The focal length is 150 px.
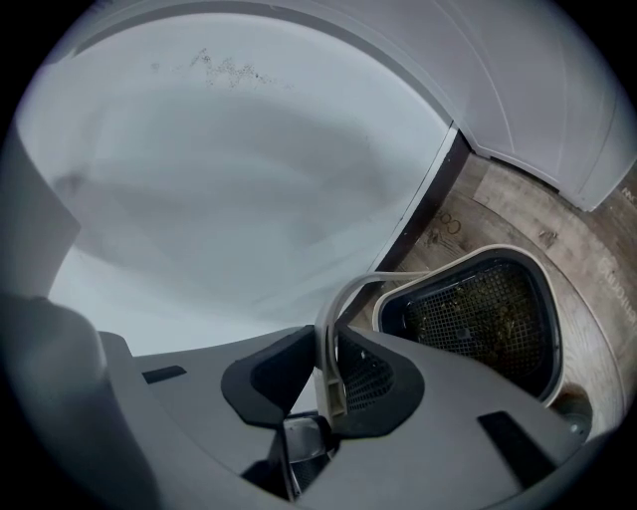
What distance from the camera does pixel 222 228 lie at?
0.215 metres

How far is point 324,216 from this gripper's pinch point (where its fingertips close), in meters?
0.191

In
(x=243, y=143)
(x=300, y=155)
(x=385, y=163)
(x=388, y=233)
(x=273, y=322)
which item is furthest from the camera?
(x=273, y=322)

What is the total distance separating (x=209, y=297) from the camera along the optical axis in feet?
0.982

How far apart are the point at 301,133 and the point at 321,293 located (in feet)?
1.195

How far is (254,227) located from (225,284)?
158 mm

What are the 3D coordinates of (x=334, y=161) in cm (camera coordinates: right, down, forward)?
(1.9, -13.3, 20.0)

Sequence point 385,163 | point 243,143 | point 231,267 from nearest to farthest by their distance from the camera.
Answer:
1. point 243,143
2. point 385,163
3. point 231,267

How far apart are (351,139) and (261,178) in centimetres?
13.9

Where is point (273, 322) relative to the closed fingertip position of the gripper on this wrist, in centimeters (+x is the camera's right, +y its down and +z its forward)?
(-14.8, 16.7, 33.5)

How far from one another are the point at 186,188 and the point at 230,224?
8.4 cm

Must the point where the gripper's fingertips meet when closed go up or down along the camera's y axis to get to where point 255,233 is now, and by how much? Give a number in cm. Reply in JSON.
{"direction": "up", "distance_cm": 8.6}

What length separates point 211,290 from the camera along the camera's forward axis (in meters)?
0.289

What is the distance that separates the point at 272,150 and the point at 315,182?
76 mm

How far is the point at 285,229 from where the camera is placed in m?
0.252

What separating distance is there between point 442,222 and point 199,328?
0.741 m

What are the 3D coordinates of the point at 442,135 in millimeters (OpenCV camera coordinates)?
(228, -222, 196)

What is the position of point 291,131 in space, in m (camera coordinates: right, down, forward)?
(-0.039, -0.154, 0.159)

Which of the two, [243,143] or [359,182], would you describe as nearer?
[243,143]

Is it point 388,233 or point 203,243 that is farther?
point 388,233

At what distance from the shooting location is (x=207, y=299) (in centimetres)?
30.2

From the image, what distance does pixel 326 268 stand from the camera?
1.144 ft

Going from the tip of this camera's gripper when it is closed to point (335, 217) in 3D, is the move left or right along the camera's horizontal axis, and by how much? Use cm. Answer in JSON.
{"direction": "right", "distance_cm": 3.2}

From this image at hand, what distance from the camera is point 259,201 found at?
0.208 meters

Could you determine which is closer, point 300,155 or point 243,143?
point 243,143

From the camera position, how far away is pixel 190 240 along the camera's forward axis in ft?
0.677

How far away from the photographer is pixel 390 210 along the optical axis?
0.944 ft
